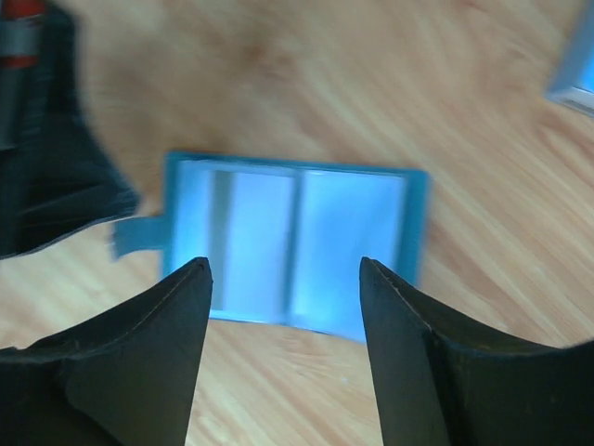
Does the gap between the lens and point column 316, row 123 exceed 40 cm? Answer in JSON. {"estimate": false}
